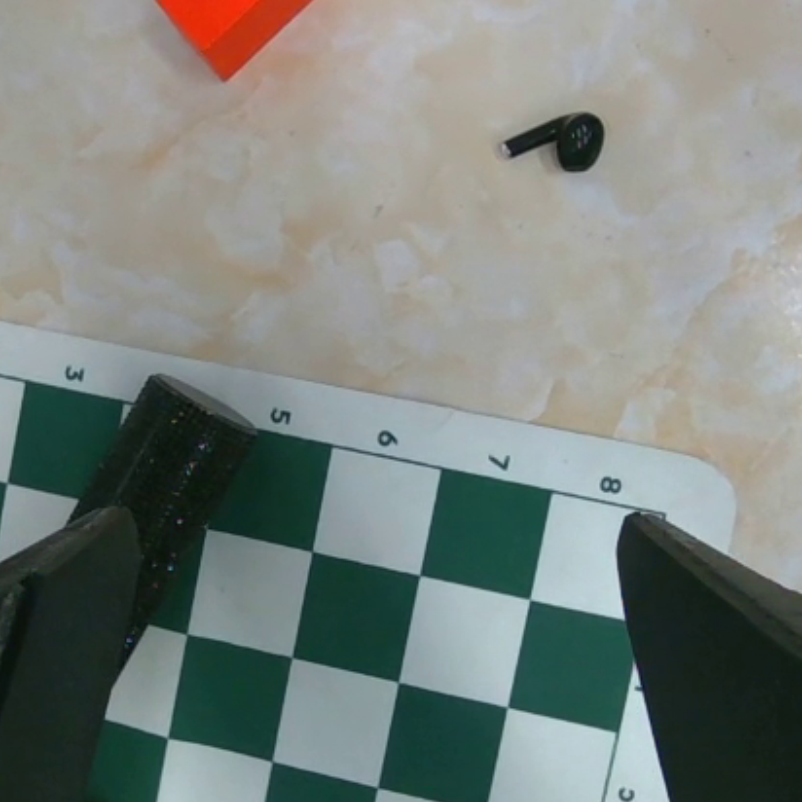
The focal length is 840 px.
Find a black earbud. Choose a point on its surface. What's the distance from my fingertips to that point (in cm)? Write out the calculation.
Where the fingertips would meet: pixel (370, 537), depth ≈ 14.9 cm
Black earbud: pixel (571, 131), depth ≈ 26.5 cm
Forward = object depth − fingertip depth = 26.5 − 14.9 = 11.6 cm
Right of the fingertips ≈ 6.4 cm
Down from the fingertips ≈ -11.3 cm
Straight-line distance = √(forward² + right² + down²) = √(11.6² + 6.4² + (-11.3)²) = 17.4 cm
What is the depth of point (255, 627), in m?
0.29
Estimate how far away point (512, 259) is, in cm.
27.8
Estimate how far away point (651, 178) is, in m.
0.27
